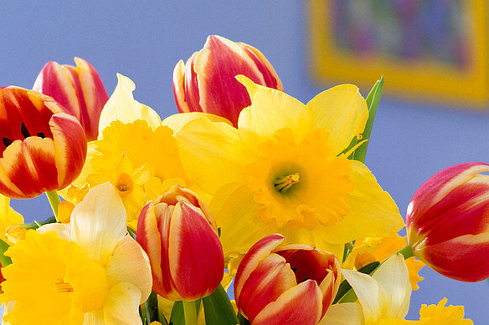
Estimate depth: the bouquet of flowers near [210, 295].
Roughly 769mm.
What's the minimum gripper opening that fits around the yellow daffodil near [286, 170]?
98mm or so.
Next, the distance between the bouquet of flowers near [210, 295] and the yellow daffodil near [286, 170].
My estimate is 69mm.
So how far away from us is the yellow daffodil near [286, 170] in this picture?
I'd estimate 736mm.
